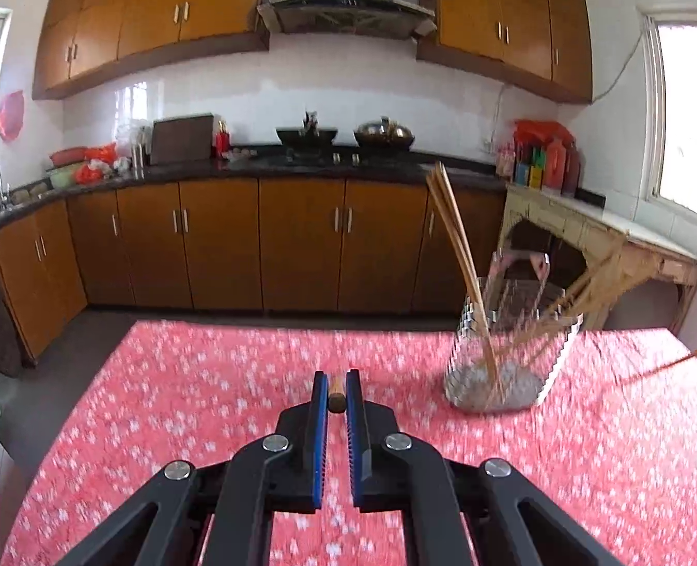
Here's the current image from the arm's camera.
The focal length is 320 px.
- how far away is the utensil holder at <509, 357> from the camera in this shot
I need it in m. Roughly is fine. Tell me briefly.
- I'd estimate 0.3 m.
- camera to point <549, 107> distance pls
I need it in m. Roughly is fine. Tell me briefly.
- The depth is 1.7 m.
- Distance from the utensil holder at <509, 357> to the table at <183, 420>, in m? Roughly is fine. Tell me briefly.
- They're about 0.3 m apart.
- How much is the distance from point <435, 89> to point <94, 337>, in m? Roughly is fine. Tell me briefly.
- About 2.3 m, straight-line.
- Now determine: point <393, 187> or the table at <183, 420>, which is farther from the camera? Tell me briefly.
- That's point <393, 187>.
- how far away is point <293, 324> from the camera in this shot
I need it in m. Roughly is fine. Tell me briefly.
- Point <293, 324> sits about 1.5 m away.
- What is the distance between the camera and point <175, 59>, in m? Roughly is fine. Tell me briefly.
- Its depth is about 1.3 m.
